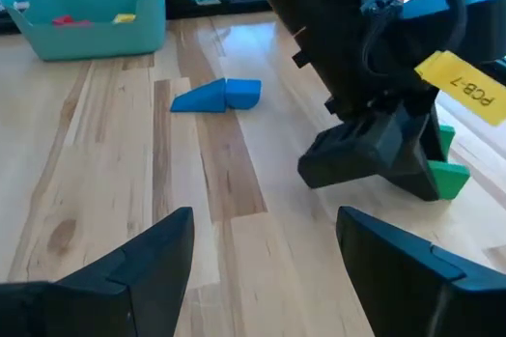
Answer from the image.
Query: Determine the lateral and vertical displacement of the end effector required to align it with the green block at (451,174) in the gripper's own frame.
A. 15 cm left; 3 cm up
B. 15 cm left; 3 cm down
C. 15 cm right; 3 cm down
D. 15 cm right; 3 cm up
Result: C
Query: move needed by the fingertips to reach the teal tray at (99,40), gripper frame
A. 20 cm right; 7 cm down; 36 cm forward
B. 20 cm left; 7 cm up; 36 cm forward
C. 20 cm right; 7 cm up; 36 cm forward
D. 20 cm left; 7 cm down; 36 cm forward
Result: B
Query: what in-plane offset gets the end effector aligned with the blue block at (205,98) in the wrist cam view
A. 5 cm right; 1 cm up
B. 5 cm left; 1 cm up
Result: B
